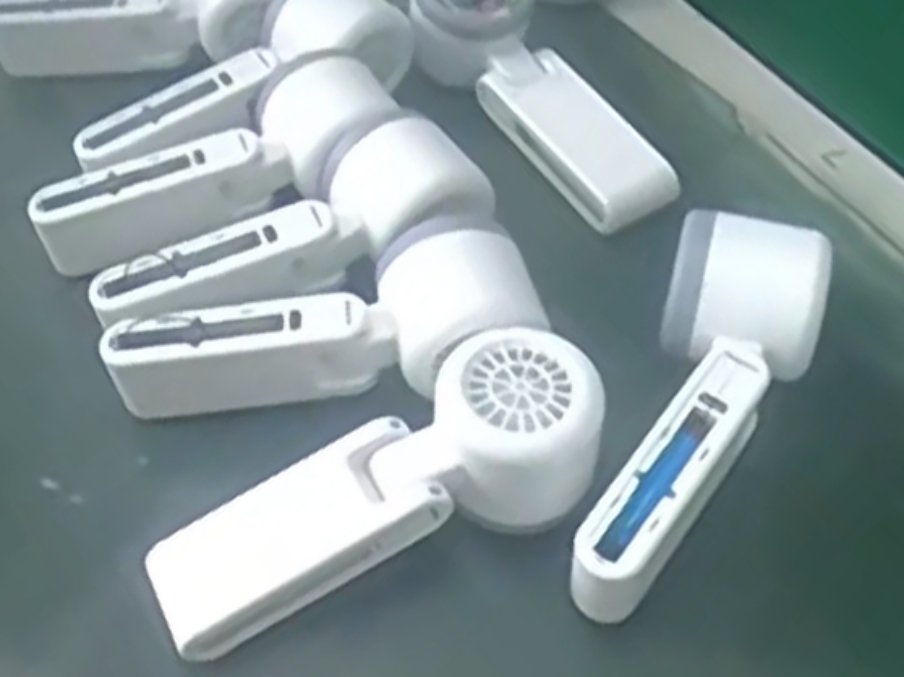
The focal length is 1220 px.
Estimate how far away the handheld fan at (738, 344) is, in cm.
42.6
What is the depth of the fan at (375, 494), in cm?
42.3
